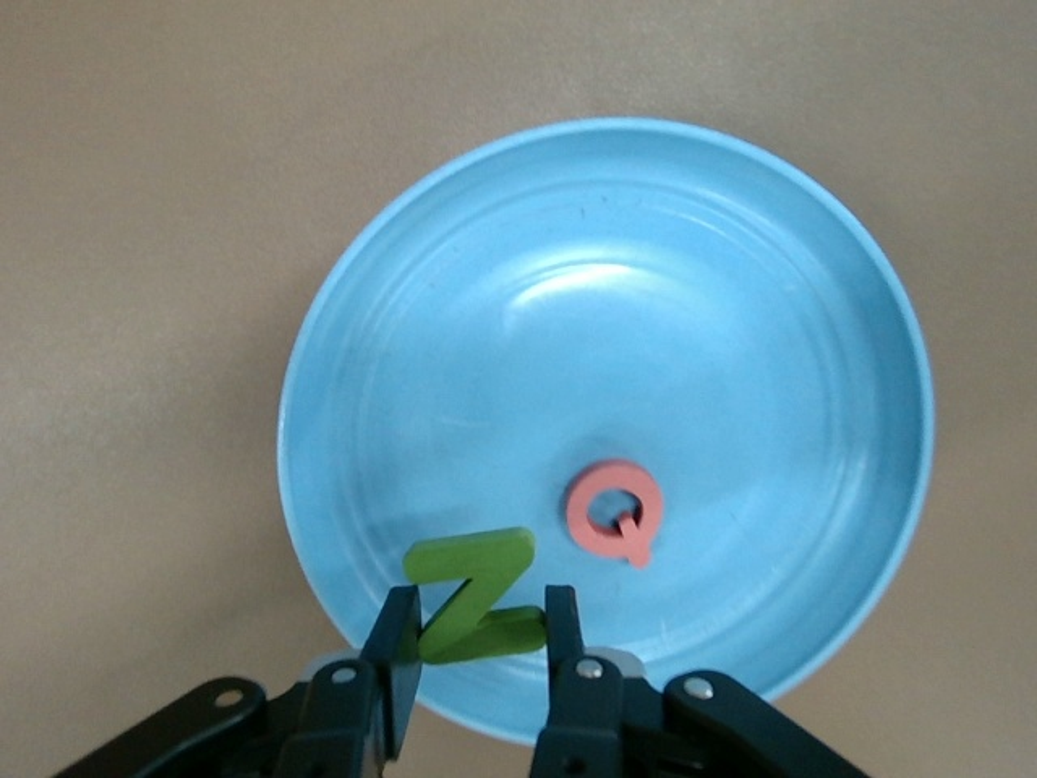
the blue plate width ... 8 inches
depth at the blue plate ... 8 inches
